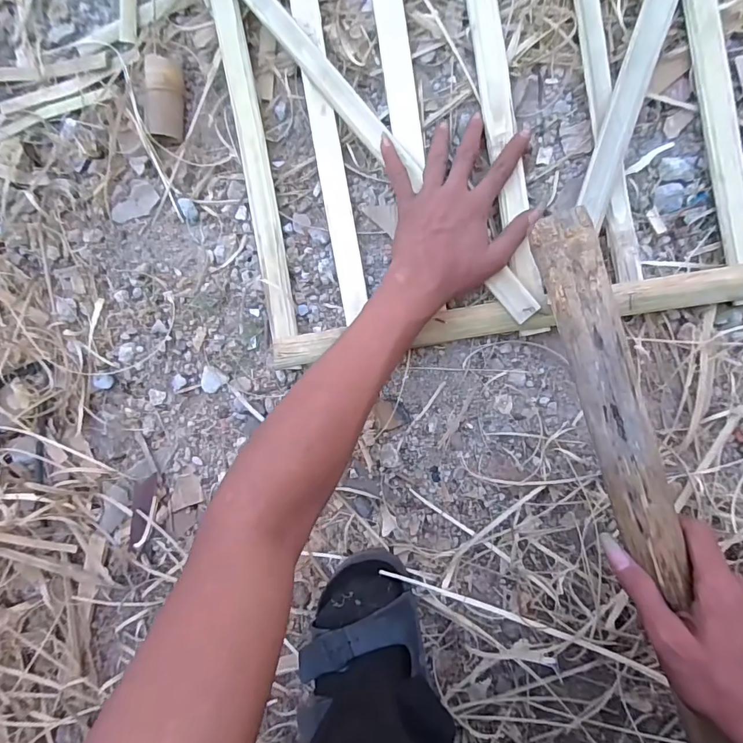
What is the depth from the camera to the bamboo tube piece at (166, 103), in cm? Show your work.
Edge pixels: (164, 57), (164, 136)
Real size parallel to the image plane: about 8.3 cm
Size in pixels = 136 - 57 = 79 px
Focal length: about 450 px
Depth = focal length * real size / size in pixels = 450 * 8.3 / 79 = 47.3 cm
